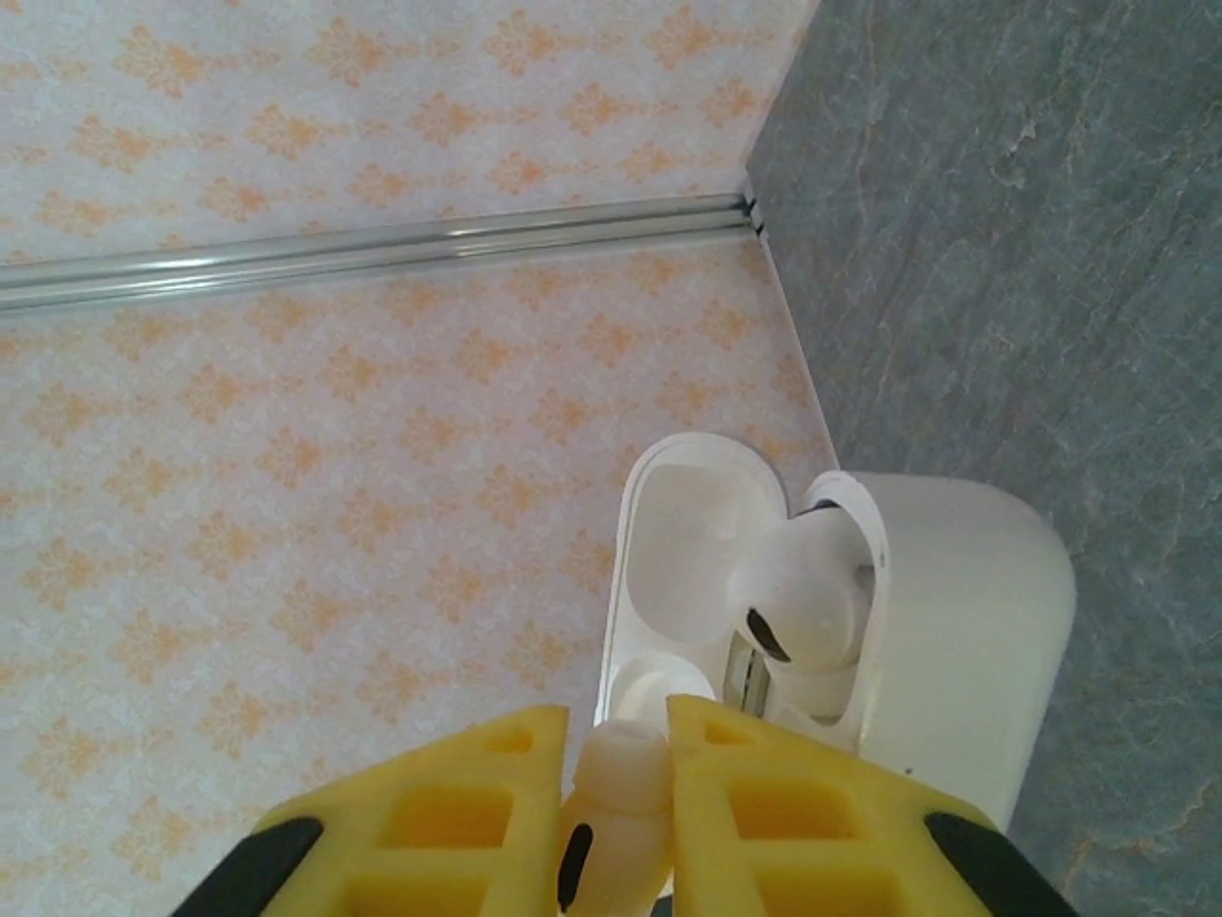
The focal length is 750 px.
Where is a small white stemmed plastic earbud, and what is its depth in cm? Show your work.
Position in the image: (799, 587)
Edge pixels: (771, 532), (855, 675)
Span in the image = √((855 - 771)² + (675 - 532)²) = 166 px
Physical span ≈ 1.8 cm
Depth = focal length · physical span / span in the image = 750 · 1.8 / 166 = 8.1 cm
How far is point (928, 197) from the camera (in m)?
0.469
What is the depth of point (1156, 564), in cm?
35.4
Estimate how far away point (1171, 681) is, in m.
0.357
